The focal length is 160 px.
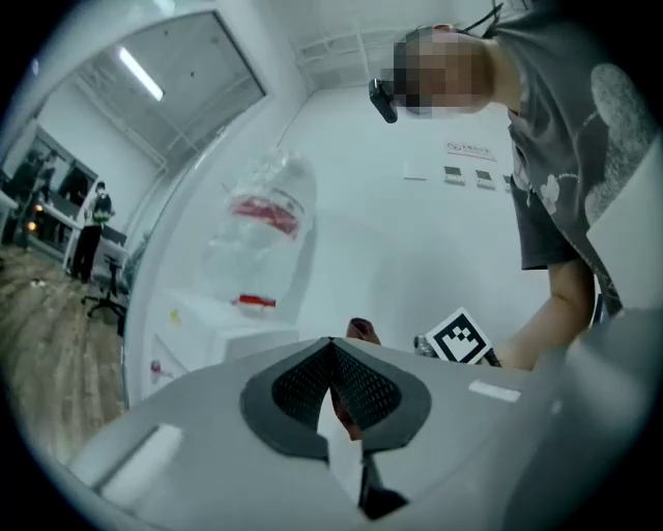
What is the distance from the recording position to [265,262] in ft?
1.084

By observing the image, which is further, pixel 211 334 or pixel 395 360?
pixel 211 334

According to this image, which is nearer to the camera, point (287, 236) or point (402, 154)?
point (287, 236)

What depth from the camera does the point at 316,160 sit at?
71.3cm

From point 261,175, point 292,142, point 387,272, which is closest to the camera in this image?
point 261,175

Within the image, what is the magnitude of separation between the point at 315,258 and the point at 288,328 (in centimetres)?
23.6

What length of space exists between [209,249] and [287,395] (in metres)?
0.350

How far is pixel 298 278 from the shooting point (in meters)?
0.507

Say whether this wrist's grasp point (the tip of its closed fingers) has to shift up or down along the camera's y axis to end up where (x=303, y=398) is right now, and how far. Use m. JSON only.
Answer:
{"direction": "down", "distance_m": 0.025}

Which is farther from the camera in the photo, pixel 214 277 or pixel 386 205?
pixel 386 205

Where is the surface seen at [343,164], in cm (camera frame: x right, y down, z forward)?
(5.4, -45.4, 64.4)

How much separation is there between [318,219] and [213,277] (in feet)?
1.311

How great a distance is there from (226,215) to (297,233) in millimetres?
181

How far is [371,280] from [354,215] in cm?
23.9

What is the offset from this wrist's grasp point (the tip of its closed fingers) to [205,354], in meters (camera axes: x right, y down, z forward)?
(-0.201, 0.086, 0.072)

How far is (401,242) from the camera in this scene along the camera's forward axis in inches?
17.79

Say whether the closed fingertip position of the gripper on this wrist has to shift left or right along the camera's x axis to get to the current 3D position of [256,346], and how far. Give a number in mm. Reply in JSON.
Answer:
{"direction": "left", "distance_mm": 145}

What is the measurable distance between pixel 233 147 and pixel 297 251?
2.925 feet

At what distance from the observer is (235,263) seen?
29.2cm

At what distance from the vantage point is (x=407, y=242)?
44.6 cm

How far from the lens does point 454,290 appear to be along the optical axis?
1.186 feet

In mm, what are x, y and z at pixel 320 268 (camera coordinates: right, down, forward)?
(-35, 14, 500)

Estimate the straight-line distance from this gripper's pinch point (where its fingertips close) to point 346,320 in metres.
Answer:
0.331

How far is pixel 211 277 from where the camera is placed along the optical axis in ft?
0.941

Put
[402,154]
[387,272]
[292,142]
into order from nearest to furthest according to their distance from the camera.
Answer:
[387,272] → [402,154] → [292,142]

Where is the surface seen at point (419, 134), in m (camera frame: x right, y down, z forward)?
(0.441, -0.653, 0.595)

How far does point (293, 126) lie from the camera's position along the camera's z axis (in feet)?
3.234
